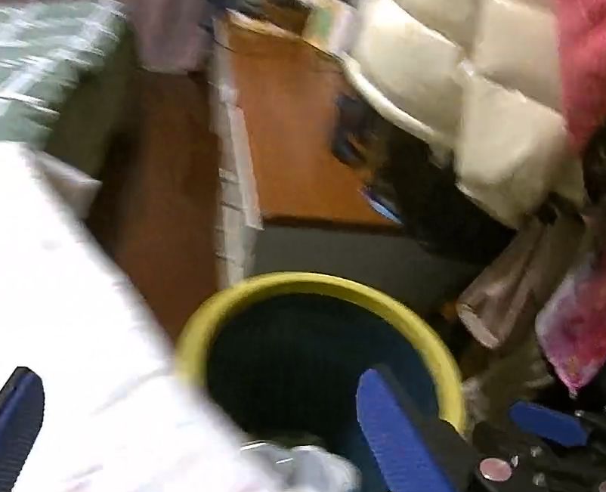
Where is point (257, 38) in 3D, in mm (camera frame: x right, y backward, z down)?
(-142, -1625, -781)

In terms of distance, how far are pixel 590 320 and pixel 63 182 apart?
0.569 meters

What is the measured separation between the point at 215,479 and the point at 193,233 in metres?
1.448

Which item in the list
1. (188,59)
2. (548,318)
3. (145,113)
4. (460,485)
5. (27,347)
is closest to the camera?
(460,485)

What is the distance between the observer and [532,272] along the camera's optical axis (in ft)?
1.485

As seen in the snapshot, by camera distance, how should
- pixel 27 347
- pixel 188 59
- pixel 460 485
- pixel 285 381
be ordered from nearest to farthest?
1. pixel 460 485
2. pixel 27 347
3. pixel 285 381
4. pixel 188 59

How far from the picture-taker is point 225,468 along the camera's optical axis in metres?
0.225

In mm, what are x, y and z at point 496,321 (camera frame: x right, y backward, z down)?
(222, -491, 82)

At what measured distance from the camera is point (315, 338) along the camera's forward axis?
0.459m

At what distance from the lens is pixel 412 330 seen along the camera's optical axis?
420 millimetres

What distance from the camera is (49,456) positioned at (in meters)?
0.199

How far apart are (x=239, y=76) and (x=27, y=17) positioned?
1056 mm

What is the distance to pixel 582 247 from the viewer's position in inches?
16.31

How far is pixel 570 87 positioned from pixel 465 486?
14.31 inches

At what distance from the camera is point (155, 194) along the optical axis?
1.748 metres

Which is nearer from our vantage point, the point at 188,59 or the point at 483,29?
the point at 483,29

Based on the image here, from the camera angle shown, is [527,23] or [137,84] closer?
[527,23]

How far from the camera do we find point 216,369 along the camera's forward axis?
38.9cm

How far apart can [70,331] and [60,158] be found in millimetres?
880

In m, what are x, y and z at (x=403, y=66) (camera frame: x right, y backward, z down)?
(0.121, -0.488, -0.198)

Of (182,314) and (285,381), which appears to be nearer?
(285,381)

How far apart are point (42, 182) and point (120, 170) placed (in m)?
1.586

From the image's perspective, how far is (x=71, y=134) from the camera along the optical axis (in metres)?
1.072
